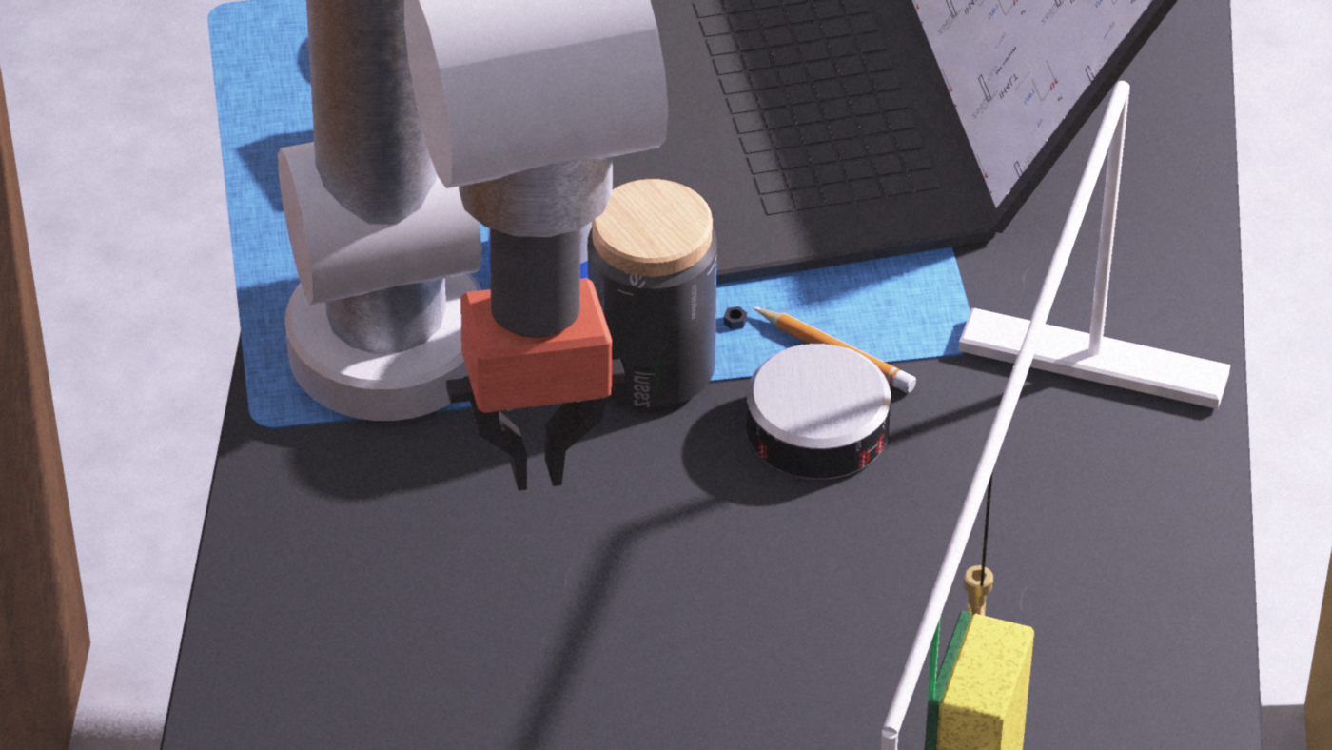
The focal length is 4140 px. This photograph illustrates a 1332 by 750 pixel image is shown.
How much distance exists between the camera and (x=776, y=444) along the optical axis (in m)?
2.423

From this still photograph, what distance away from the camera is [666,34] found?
8.829ft

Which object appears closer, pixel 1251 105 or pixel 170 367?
pixel 170 367

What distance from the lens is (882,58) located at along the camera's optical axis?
267.3 cm

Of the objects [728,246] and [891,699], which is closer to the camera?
[891,699]

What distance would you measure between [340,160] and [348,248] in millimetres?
62

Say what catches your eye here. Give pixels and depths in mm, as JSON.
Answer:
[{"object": "bolt", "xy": [976, 589], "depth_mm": 2227}, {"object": "can", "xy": [817, 411], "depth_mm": 2428}]

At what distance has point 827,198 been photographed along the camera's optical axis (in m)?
2.583

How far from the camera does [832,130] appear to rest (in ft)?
8.615

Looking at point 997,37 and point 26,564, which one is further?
point 26,564

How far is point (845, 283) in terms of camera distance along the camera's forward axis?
100.37 inches

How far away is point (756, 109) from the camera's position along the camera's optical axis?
264.0 cm

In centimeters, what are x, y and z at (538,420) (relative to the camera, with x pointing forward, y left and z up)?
(247.2, 7.6, -2.7)

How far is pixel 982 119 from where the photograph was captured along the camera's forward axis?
8.530 ft

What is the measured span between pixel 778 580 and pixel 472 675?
0.617 feet

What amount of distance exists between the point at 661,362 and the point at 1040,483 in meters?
0.234

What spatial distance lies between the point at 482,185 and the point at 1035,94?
73.2cm

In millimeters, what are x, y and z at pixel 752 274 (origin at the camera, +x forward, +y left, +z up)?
(2546, -53, 62)
